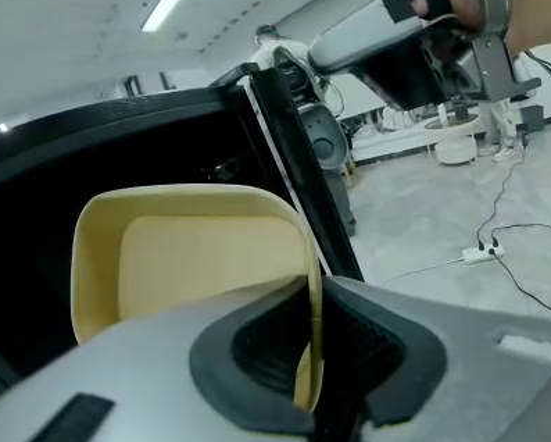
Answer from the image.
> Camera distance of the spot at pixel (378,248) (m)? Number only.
1.34
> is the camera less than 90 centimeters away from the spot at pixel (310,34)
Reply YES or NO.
NO
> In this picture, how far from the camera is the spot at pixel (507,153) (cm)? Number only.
118
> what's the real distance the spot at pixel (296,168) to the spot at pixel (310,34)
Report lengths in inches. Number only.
126
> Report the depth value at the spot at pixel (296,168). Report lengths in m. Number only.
0.28
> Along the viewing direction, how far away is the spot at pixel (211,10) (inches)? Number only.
76
